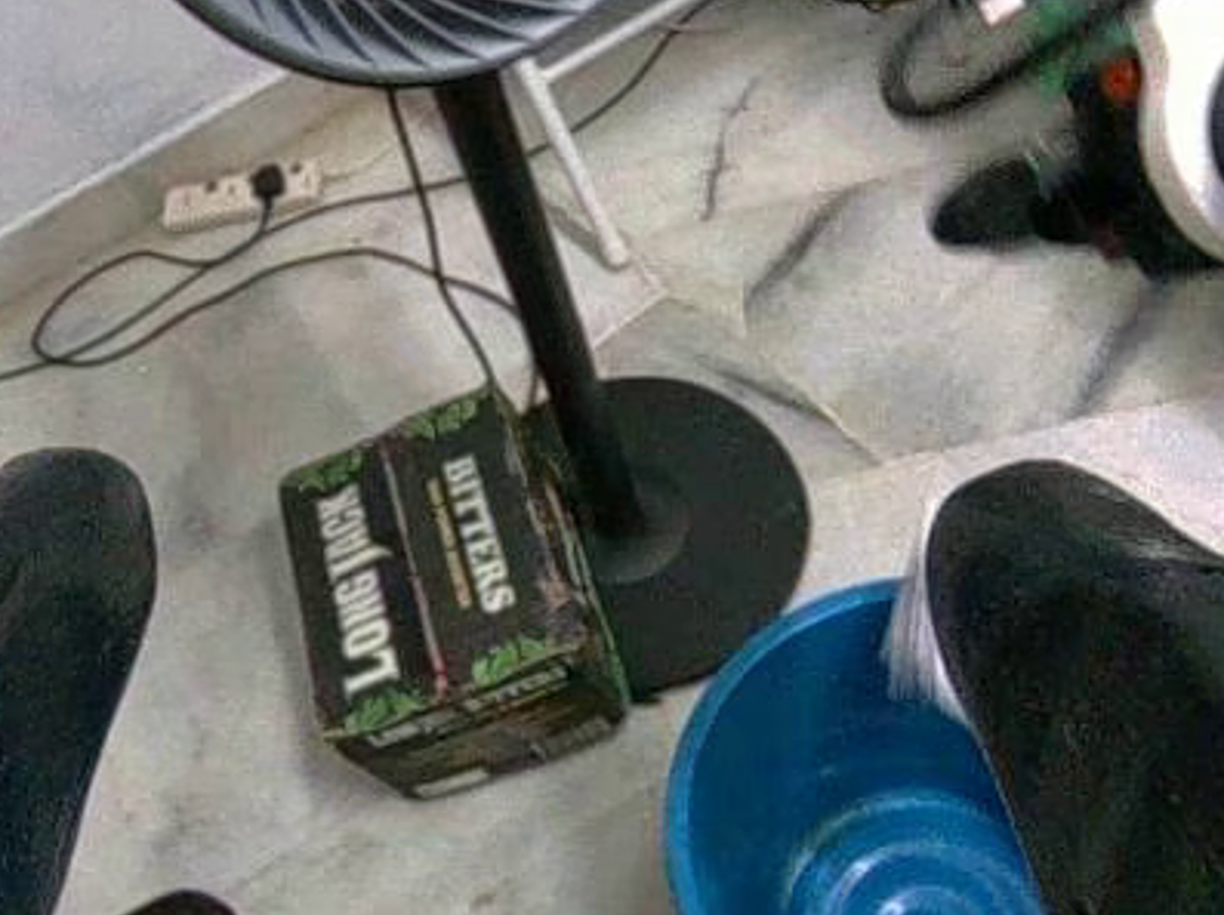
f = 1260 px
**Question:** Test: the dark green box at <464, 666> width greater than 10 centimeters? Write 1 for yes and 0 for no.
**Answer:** 1

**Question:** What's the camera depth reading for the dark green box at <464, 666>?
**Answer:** Looks like 82.4 centimeters.

